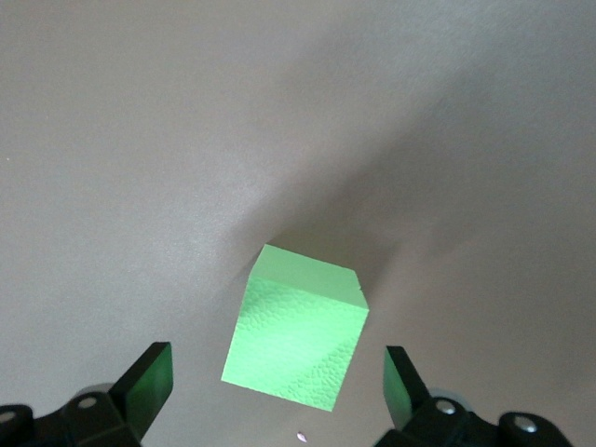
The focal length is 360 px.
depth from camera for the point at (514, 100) around 8.4 in
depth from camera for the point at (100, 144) around 8.8 in
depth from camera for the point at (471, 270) around 9.1 in
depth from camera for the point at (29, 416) around 3.9 in
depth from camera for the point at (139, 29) around 8.3 in
